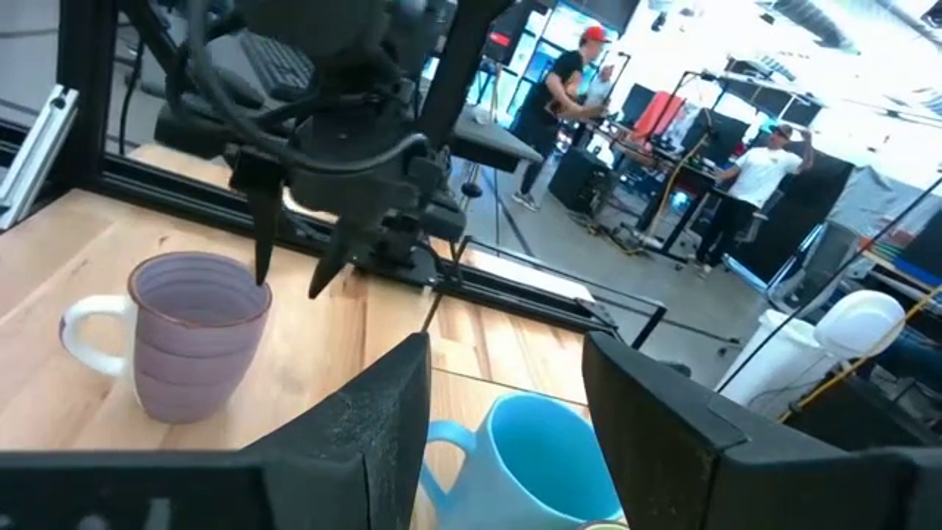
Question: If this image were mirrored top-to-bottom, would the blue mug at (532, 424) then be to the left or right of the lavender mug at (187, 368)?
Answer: right

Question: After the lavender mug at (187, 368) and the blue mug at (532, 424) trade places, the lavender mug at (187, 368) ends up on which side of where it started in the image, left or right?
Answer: right

